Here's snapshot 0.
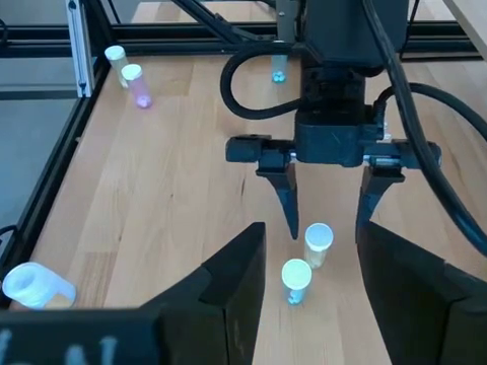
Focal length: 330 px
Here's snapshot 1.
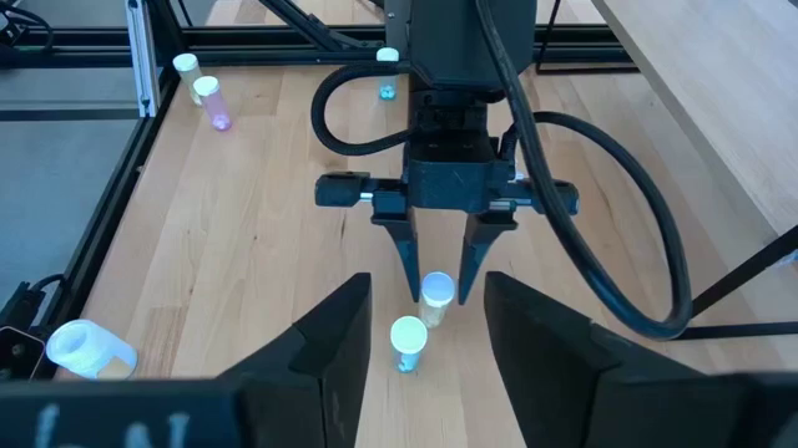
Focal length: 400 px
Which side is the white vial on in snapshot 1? left
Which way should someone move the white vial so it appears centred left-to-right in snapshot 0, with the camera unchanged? left
